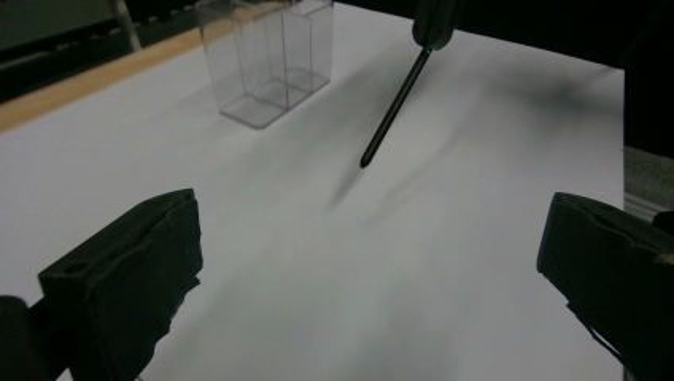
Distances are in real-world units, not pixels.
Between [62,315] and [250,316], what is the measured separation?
15.8cm

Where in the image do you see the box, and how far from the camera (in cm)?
(266,61), 29.9 cm

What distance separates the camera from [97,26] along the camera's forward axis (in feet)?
5.308

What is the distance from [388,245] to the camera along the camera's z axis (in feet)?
0.798

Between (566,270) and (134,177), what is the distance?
30.1 centimetres

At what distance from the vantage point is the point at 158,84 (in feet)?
1.278

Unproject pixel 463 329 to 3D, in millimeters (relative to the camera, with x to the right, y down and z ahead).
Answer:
(74, 81, 201)

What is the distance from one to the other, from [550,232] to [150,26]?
2542 mm

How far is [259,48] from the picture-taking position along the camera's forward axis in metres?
0.285

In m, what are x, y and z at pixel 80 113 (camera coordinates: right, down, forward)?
(-0.258, -0.078, 0.344)

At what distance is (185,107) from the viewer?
0.358 m

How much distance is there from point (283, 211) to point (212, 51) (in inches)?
6.33

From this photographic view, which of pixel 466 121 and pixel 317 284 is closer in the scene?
pixel 317 284

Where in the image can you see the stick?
(393, 108)

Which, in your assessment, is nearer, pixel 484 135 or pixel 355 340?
pixel 355 340

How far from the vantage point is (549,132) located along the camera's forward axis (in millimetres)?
345

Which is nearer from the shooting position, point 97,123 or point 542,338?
point 542,338

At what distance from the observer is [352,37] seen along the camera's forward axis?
19.63 inches

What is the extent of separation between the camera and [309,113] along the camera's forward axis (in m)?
0.358
